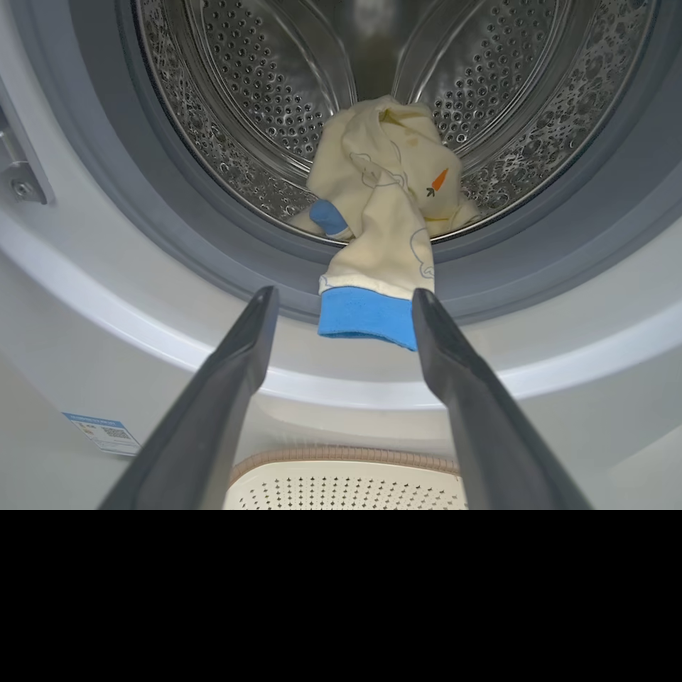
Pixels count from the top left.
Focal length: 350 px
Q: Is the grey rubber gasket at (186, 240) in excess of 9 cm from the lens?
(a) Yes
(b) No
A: (a) Yes
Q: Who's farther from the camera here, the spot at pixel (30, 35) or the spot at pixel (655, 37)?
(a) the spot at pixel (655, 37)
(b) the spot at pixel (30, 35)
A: (a) the spot at pixel (655, 37)
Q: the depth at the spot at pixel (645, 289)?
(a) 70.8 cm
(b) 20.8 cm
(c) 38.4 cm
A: (b) 20.8 cm
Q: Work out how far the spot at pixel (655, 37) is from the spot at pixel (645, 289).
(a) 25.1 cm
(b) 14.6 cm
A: (b) 14.6 cm
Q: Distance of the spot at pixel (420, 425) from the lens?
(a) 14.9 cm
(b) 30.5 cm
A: (b) 30.5 cm
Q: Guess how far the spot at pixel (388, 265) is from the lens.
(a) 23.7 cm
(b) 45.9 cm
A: (a) 23.7 cm
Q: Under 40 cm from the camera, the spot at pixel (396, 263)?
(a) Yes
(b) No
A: (a) Yes
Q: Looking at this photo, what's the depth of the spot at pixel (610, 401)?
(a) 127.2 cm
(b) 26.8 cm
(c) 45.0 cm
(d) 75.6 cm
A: (b) 26.8 cm
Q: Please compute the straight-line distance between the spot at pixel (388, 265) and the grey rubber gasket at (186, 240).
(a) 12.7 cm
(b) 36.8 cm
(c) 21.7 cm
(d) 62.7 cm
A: (a) 12.7 cm
